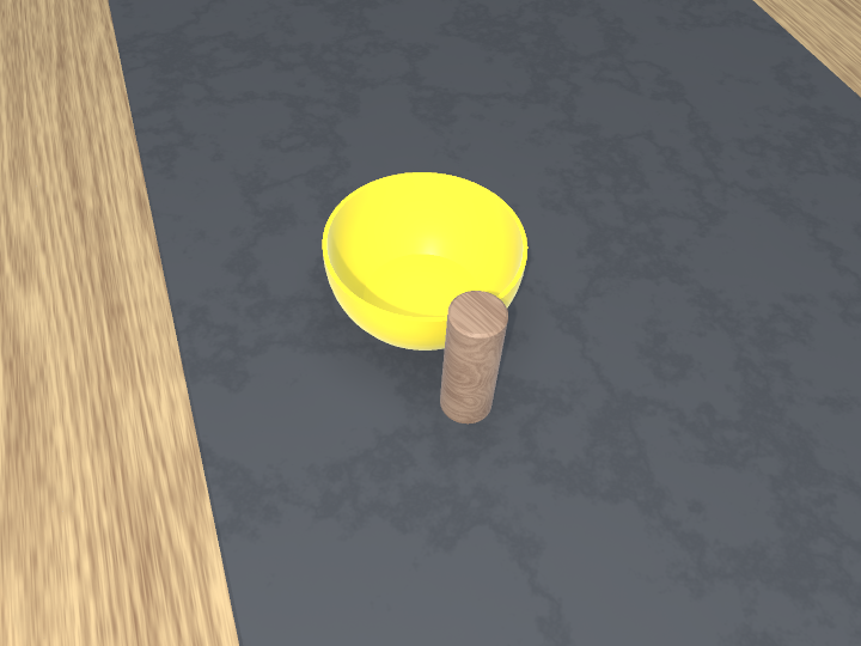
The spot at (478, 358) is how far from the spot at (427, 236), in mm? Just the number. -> 152
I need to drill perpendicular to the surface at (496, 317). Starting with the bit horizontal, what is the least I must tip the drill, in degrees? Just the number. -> 90
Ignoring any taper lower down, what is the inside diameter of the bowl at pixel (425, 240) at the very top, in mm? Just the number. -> 118
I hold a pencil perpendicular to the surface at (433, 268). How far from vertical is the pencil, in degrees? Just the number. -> 0
